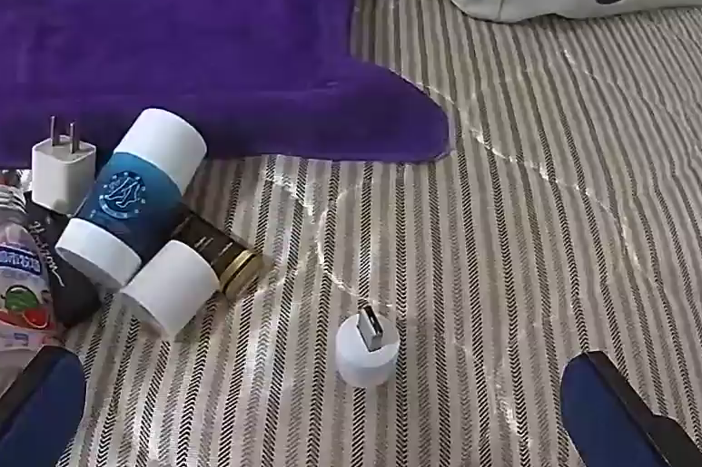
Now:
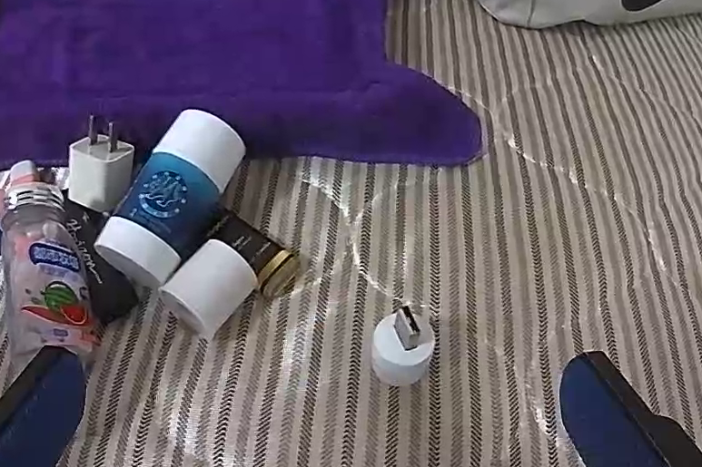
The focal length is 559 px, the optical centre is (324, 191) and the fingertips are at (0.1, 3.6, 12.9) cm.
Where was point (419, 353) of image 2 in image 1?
[384, 354]
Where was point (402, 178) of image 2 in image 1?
[368, 175]
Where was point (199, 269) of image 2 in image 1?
[160, 271]
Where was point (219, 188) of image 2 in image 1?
[180, 188]
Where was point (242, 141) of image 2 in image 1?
[204, 140]
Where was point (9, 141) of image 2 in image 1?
out of view
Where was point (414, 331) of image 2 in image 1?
[377, 332]
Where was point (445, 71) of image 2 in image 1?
[412, 67]
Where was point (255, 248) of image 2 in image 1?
[217, 249]
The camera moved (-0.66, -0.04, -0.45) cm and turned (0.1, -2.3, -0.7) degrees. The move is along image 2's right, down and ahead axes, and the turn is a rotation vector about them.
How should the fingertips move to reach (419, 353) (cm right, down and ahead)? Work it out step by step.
Match in image 1: (384, 354)
Lens distortion: too large to triangulate
Depth by eye ~ 19.5 cm
Right of the camera ~ 3.4 cm
Down from the camera ~ 5.9 cm
From the fingertips = (right, down, depth) - fingertips = (3.4, 5.9, 19.5) - (0.1, 3.6, 12.9) = (3.3, 2.3, 6.6) cm
Would the fingertips close on that exact spot? no
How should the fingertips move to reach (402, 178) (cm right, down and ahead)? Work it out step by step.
Match in image 1: (368, 175)
Lens distortion: too large to triangulate
Depth by eye ~ 27.5 cm
Right of the camera = (x - centre x) * depth / focal length = (402 - 324) * 27.5 / 559 = 3.8 cm
Down from the camera = (y - centre y) * depth / focal length = (178 - 191) * 27.5 / 559 = -0.6 cm
From the fingertips = (right, down, depth) - fingertips = (3.8, -0.6, 27.5) - (0.1, 3.6, 12.9) = (3.7, -4.2, 14.6) cm
Would the fingertips close on that exact spot? no
